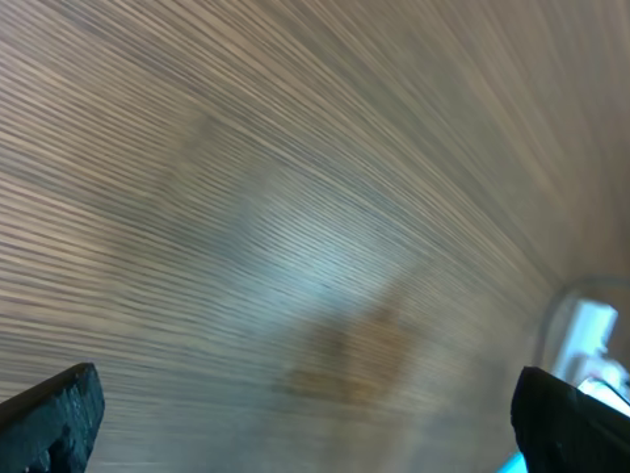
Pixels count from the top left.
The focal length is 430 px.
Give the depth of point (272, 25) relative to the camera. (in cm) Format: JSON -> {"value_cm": 17.5}
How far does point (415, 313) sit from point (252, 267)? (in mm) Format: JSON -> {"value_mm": 138}
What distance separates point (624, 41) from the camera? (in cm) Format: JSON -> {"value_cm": 38.4}
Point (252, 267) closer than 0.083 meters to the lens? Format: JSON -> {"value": false}
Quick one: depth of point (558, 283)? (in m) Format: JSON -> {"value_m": 0.432}
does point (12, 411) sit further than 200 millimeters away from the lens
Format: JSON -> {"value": false}
